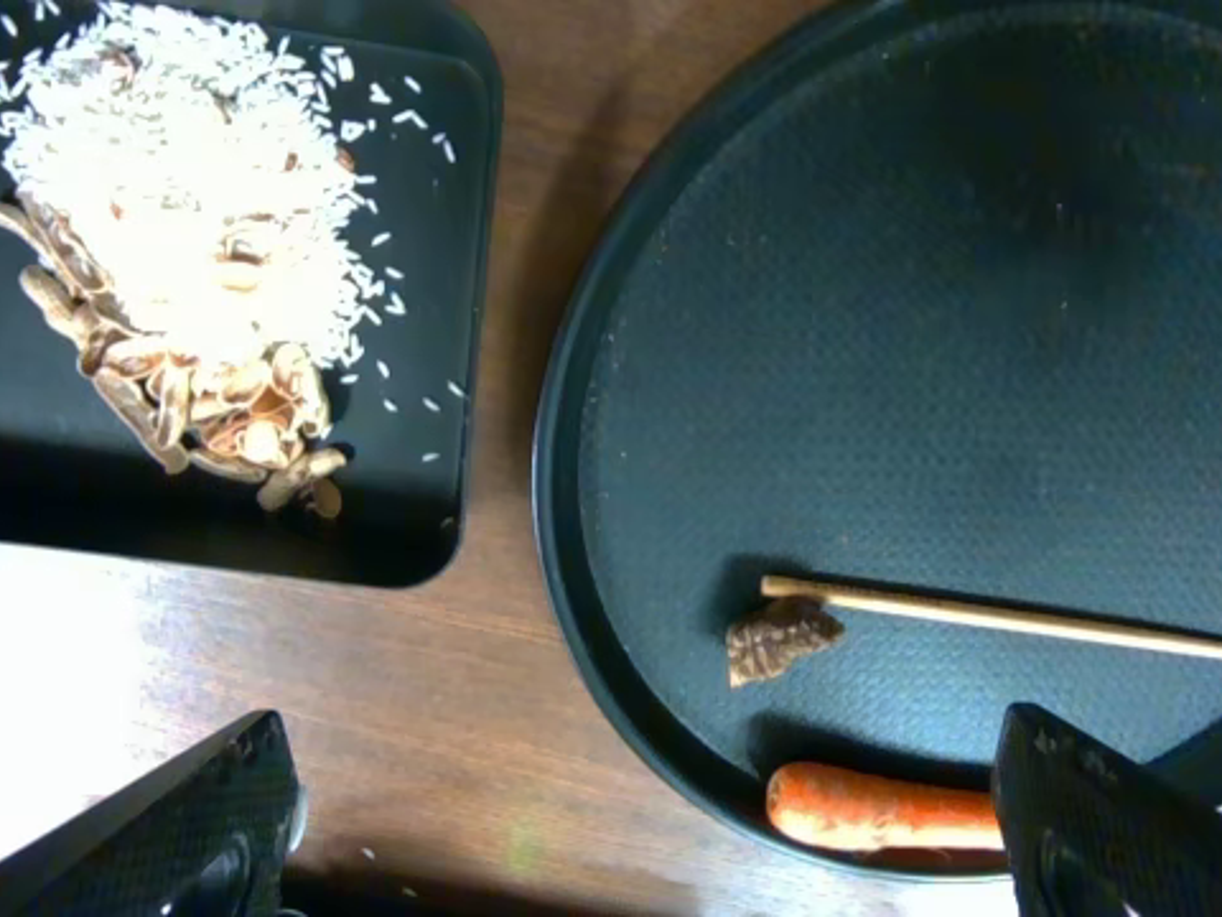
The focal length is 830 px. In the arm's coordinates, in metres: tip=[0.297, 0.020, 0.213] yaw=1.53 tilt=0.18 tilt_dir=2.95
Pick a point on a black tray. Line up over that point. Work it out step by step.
Black tray: pixel (1, 459)
Spot straight below the gripper: (633, 390)
Error right in the picture ≈ -0.238 m
Error up in the picture ≈ -0.026 m
Picture right, in the arm's axes = (cos(yaw), sin(yaw)) = (cos(1.53), sin(1.53)) = (0.041, 0.999)
Picture up, in the arm's axes = (-sin(yaw), cos(yaw)) = (-0.999, 0.041)
Move = error right × picture right + error up × picture up = -0.238 × (0.041, 0.999) + (-0.026) × (-0.999, 0.041) = (0.016, -0.239) m
New position = tip + move = (0.297, 0.020) + (0.016, -0.239) = (0.313, -0.219) m
Distance to move = √(0.016² + (-0.239)²) = 0.240 m
Already lined up (within 0.02 m)? 0.240 ≥ 0.02, so no
